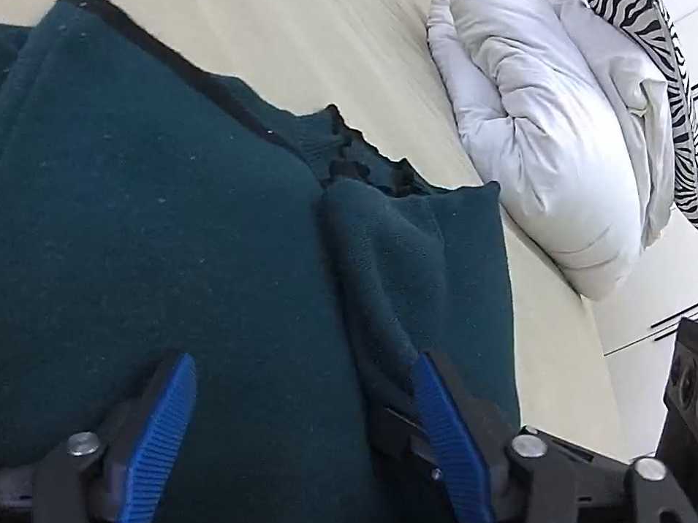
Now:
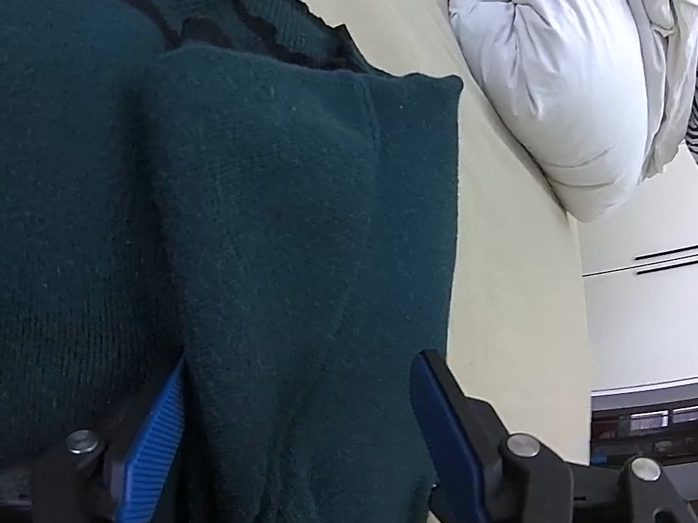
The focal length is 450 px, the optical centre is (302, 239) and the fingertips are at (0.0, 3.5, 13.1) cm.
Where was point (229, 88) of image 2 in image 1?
[370, 203]
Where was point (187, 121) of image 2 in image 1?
[355, 222]
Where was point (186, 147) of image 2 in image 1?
[358, 240]
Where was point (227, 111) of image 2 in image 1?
[373, 217]
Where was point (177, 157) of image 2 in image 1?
[355, 247]
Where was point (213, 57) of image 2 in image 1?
[357, 186]
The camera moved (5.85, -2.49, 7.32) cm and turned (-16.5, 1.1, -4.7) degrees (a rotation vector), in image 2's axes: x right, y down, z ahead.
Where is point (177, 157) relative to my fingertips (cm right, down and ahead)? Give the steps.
In image 1: (355, 247)
Lens distortion: small
Corrected for the turn = (355, 247) rotated by (16.5, -1.1, 4.7) degrees = (353, 119)
Parallax in x = 353 − 177 = 176 px
Pixels from centre = 353 − 302 = 51 px
Depth = (focal length × move right − pixels from centre × move ahead) ÷ parallax = (450 × 5.85 − 51 × 7.32) ÷ 176 = (2632.5 − 373.32) ÷ 176 = 2259.18 ÷ 176 = 12.8 cm
Right of the camera ≈ -3.7 cm
Down from the camera ≈ -2.4 cm
Offset = (right, down, depth) − fingertips = (-3.7, -2.4, 12.8) − (0.0, 3.5, 13.1) = (-3.7, -5.9, -0.3) cm
Between the fingers? no
